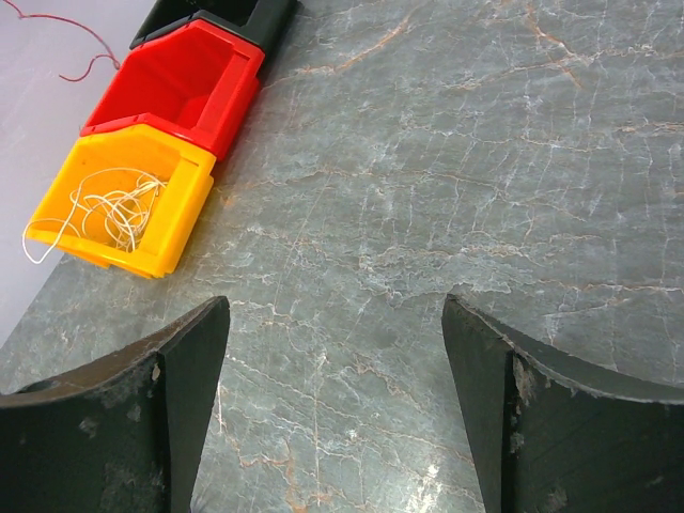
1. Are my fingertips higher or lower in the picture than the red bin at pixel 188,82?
Lower
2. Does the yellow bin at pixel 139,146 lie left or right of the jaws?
left
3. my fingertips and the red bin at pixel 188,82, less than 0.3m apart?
No
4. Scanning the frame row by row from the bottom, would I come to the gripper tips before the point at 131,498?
No
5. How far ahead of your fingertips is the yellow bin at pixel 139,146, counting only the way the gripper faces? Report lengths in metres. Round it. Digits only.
0.25
